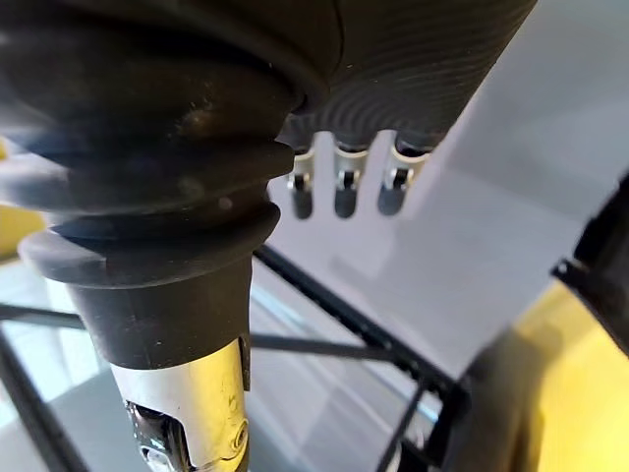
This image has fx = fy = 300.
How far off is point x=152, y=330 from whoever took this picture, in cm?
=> It's roughly 6.8cm from the lens.
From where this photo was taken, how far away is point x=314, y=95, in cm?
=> About 6.1cm from the camera.
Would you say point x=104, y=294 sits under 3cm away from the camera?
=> No.
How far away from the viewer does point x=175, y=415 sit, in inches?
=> Its depth is about 3.1in.
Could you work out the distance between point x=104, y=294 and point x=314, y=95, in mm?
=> I'd say 60mm.
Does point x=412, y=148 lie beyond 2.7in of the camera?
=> Yes.
